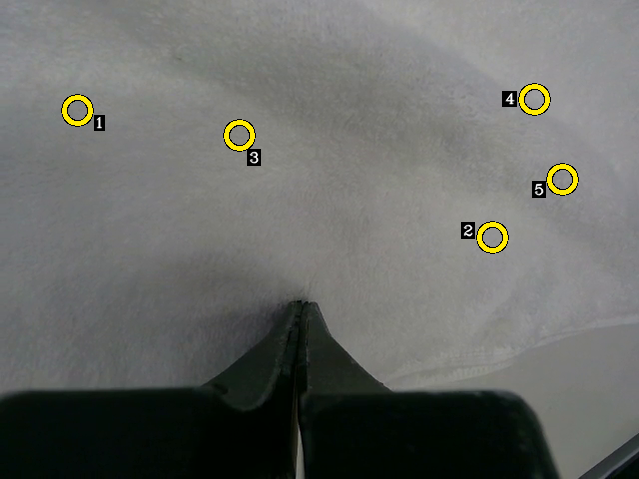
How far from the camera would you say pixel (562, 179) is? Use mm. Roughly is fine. 198
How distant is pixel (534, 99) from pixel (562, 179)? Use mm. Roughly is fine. 44
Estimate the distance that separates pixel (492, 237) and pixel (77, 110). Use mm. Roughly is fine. 172
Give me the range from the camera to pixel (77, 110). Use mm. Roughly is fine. 110
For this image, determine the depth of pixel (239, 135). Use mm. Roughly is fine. 128
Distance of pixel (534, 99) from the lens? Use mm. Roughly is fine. 188
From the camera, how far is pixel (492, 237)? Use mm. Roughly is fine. 186
